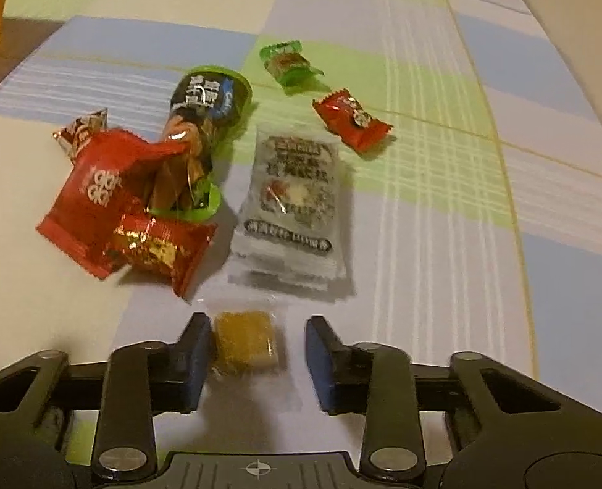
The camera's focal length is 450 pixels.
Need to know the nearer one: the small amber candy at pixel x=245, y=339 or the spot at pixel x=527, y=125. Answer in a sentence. In the depth comparison of the small amber candy at pixel x=245, y=339 and the spot at pixel x=527, y=125, the closer one is the small amber candy at pixel x=245, y=339.
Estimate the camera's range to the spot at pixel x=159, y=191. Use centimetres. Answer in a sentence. Looking through the camera, the spot at pixel x=159, y=191 is about 18.5 centimetres away.
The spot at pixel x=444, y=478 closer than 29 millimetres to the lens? No.
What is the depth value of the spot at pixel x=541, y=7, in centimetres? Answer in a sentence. The spot at pixel x=541, y=7 lies at roughly 44.5 centimetres from the camera.
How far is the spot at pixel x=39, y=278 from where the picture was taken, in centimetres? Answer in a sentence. The camera sees the spot at pixel x=39, y=278 at a depth of 17.5 centimetres.
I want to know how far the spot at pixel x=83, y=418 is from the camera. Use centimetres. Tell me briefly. The depth of the spot at pixel x=83, y=418 is 12.9 centimetres.
